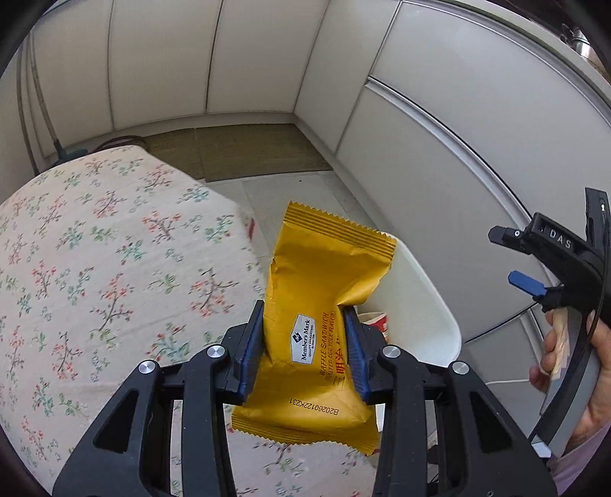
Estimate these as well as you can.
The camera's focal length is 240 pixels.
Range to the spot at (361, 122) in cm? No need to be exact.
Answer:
64 cm.
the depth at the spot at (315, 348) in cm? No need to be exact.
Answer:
10 cm.
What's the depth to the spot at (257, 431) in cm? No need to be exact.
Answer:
8 cm.
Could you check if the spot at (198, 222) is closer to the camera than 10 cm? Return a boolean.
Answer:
False
